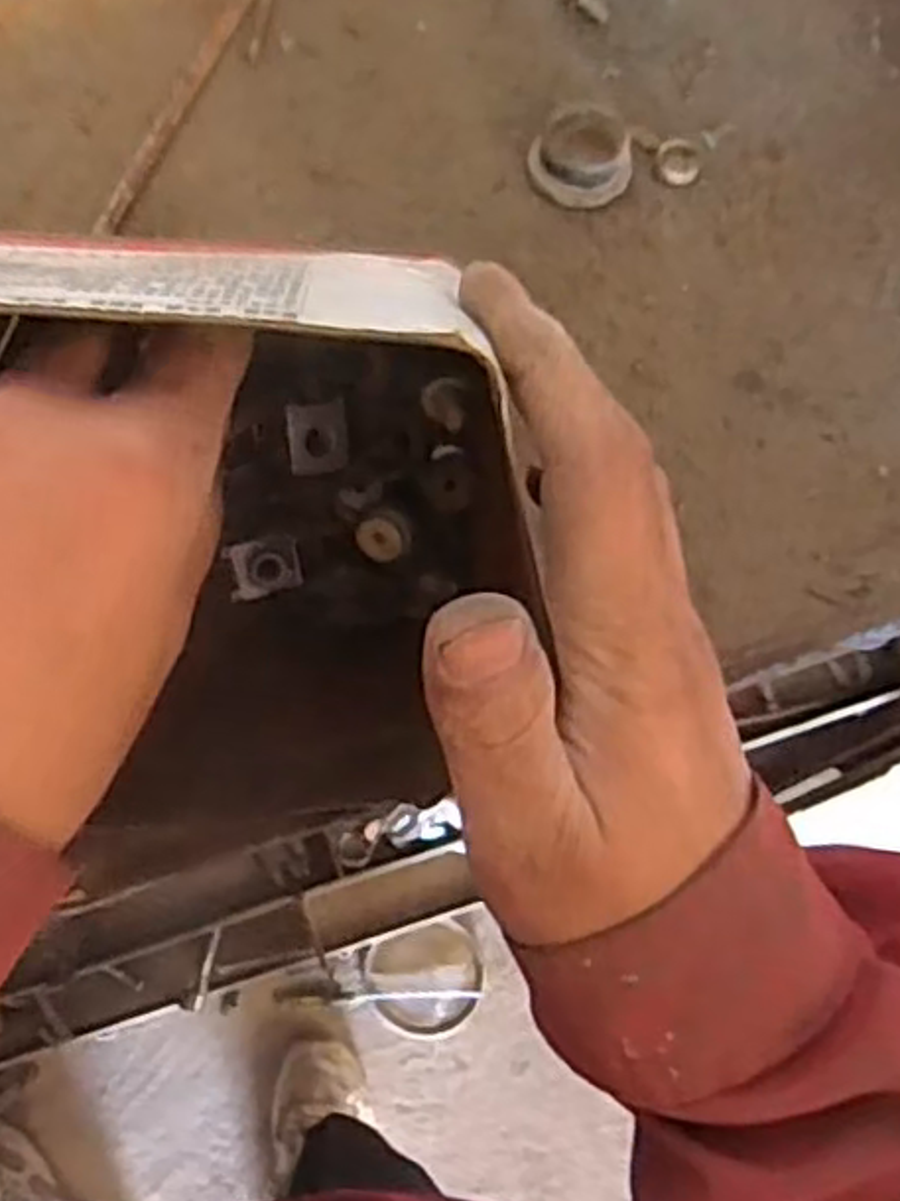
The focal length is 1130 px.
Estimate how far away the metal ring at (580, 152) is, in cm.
39.0
